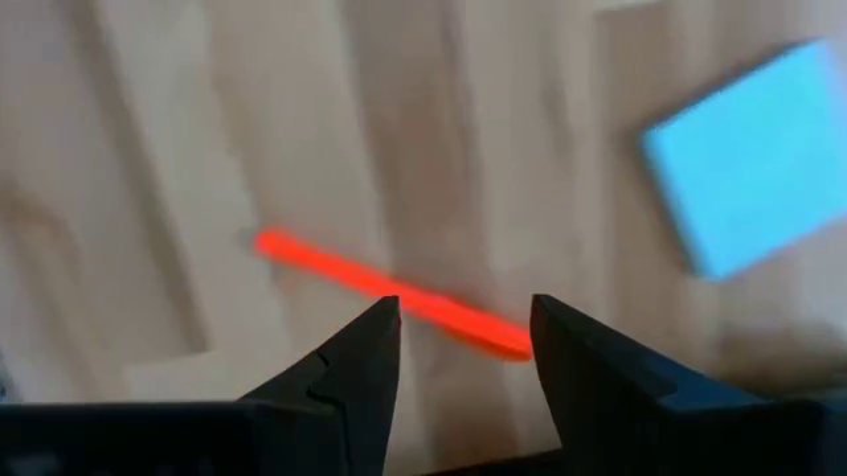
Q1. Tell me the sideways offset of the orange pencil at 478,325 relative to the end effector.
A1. 0.4 inches right, more or less.

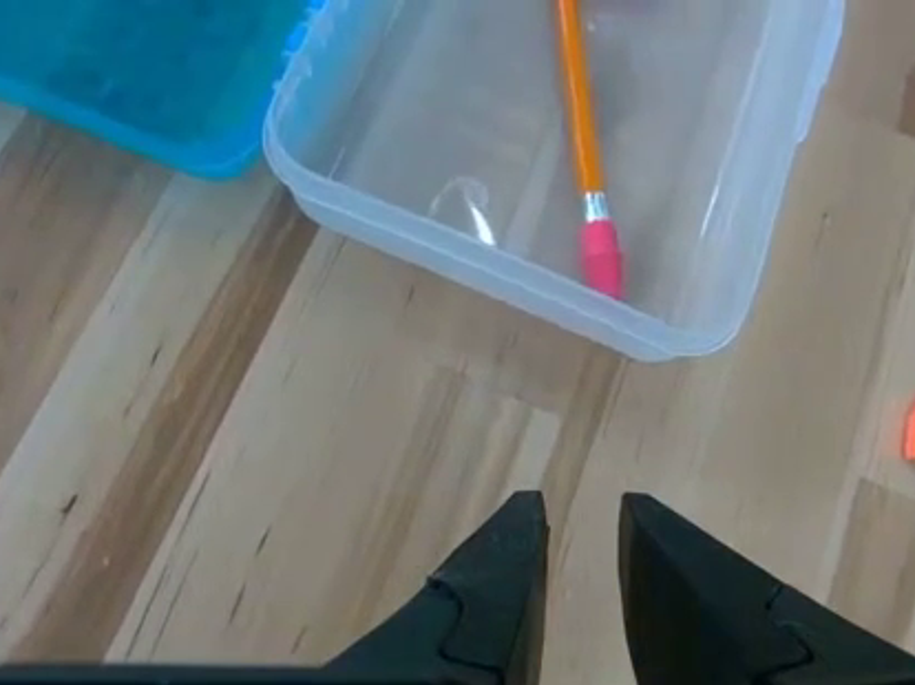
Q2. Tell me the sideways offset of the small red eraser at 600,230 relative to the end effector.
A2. 0.4 inches right, more or less.

